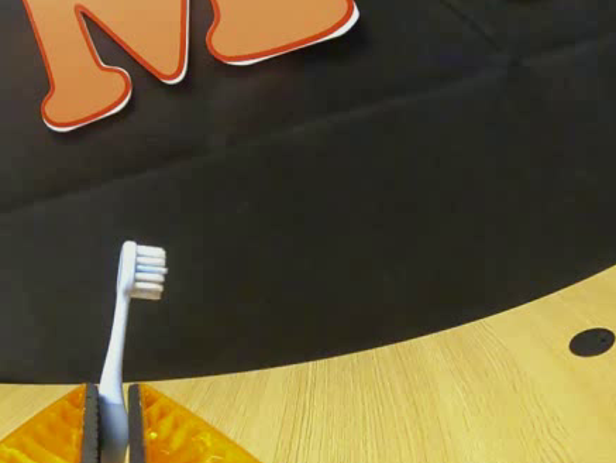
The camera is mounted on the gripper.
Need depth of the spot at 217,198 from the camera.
The spot at 217,198 sits about 0.466m away.
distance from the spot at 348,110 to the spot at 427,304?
Just about 0.253m.
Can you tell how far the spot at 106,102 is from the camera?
I'd estimate 0.428m.
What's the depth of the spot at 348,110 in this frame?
Roughly 0.426m.
